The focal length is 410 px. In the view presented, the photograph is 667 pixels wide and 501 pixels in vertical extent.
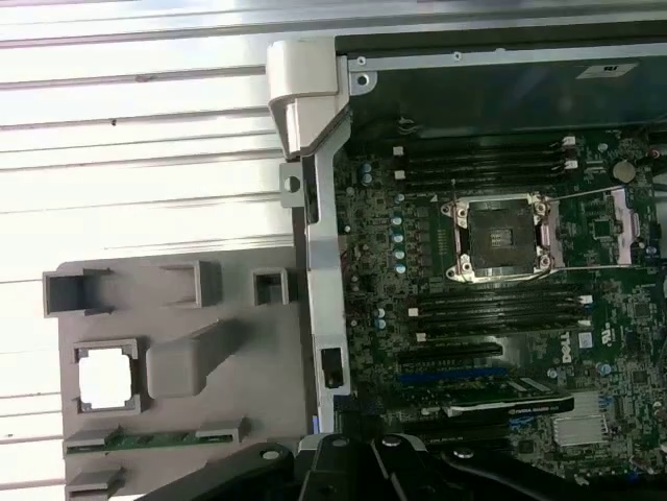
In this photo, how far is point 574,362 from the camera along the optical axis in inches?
14.15

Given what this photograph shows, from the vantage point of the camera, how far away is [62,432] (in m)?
0.365

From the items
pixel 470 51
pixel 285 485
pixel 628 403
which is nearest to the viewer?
pixel 285 485

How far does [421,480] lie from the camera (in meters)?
0.094

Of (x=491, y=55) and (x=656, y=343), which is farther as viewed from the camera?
(x=656, y=343)

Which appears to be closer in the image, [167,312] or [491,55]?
[491,55]

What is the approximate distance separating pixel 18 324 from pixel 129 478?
0.560ft

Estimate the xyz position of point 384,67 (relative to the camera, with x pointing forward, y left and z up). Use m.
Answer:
(0.212, -0.026, 0.097)

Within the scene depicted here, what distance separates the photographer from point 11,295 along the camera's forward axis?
36.9 centimetres

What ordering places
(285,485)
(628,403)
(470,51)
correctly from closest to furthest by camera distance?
(285,485)
(470,51)
(628,403)

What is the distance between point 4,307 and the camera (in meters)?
0.368

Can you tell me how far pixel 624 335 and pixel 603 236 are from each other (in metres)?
0.089

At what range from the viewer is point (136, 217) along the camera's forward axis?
0.373 metres

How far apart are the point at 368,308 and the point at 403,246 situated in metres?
0.061

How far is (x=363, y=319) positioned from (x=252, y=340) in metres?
0.100

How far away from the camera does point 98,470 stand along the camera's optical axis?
357 millimetres

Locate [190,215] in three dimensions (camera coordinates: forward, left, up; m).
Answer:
(0.375, 0.130, 0.036)

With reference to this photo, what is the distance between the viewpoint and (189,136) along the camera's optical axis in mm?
377

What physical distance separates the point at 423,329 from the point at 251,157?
217 millimetres

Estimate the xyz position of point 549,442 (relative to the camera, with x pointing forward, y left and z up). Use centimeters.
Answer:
(35.6, -18.9, -16.2)

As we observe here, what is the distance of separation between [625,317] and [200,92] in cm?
43.5

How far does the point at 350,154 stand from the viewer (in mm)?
362
